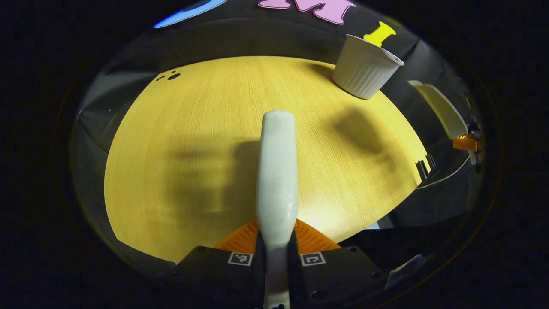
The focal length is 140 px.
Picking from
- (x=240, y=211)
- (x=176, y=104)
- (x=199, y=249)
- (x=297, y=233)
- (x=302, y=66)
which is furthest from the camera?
(x=302, y=66)

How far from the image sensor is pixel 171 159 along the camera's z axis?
0.212m

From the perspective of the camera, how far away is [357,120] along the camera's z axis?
0.324 metres

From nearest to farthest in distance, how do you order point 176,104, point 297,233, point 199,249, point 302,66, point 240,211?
point 199,249, point 297,233, point 240,211, point 176,104, point 302,66

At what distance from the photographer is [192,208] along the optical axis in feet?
0.587

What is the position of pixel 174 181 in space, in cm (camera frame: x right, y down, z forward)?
(-17.5, 4.9, 19.4)

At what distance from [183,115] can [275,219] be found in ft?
1.048

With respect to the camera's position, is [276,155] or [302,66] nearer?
[276,155]

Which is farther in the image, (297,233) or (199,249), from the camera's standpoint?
(297,233)

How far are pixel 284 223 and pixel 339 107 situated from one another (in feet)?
1.220

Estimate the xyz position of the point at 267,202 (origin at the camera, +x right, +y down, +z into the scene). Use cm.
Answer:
(-0.5, 4.1, 10.4)

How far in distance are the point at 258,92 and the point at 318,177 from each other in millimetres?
274

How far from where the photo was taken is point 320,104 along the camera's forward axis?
32.9 cm

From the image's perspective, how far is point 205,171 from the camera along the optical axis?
212mm

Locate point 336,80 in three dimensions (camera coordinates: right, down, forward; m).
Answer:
(0.234, -0.326, 0.402)

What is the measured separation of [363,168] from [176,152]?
1.270 ft

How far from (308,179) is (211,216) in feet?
0.568

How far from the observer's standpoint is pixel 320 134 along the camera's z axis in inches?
10.92

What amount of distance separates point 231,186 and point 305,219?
0.133 m

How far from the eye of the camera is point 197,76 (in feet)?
1.129

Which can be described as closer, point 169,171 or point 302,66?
point 169,171

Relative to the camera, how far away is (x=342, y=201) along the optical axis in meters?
0.213

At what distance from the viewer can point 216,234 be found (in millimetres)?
166
